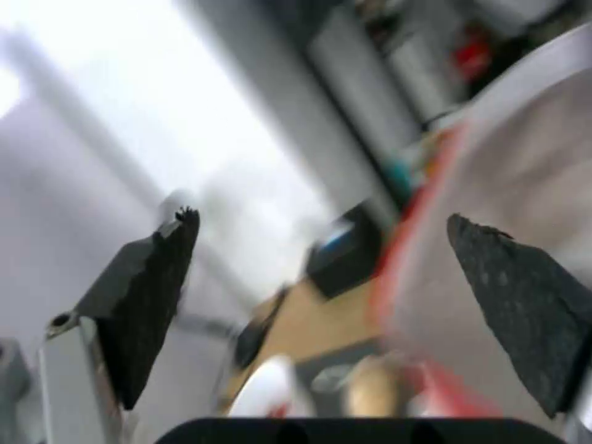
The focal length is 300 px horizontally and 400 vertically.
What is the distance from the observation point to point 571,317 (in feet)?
0.232

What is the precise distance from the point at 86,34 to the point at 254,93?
1.636ft

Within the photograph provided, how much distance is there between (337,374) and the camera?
0.645 meters

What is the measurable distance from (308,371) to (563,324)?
2.322ft

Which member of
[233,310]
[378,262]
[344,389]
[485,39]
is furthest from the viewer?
[485,39]

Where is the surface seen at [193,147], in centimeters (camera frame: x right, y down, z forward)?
(-30.4, -16.9, 88.3)

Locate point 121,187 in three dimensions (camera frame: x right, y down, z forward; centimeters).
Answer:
(-61.2, -9.4, 104.2)

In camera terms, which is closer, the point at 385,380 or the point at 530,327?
the point at 530,327

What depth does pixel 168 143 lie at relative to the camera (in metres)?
0.911

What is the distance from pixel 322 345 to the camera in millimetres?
750

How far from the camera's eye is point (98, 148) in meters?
1.021

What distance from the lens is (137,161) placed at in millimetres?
1008

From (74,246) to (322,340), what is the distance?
0.804m

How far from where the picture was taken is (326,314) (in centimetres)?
80.8

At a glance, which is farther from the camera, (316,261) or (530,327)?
(316,261)

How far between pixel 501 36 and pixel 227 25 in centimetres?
232.2

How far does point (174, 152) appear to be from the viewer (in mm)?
923

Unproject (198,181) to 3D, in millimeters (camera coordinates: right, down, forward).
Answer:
(-312, -100, 951)

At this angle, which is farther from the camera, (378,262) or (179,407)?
(179,407)

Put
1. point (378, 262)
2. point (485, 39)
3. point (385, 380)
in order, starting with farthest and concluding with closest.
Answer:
point (485, 39), point (378, 262), point (385, 380)

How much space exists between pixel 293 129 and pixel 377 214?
268mm

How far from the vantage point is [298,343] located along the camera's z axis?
2.744ft

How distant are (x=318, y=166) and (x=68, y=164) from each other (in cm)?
83.6
